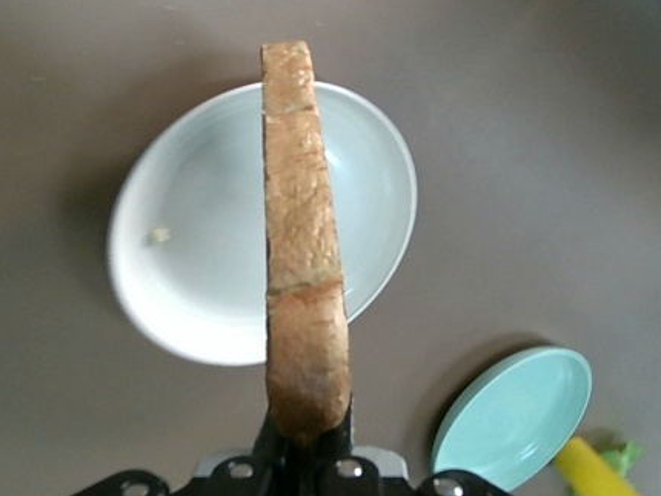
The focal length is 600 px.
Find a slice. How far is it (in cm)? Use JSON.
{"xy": [305, 246], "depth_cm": 14.3}
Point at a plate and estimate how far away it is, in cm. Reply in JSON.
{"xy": [195, 246], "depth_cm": 37.6}
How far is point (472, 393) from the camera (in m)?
0.569
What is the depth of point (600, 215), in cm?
56.0
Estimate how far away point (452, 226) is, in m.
0.479
